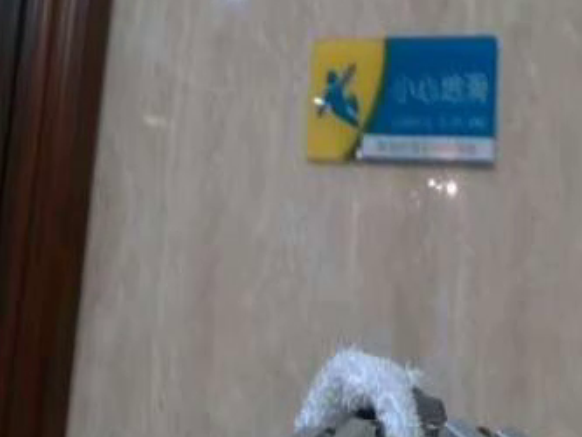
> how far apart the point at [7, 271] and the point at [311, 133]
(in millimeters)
236
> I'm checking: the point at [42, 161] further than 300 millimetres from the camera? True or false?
True.
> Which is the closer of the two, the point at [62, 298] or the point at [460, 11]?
point at [460, 11]
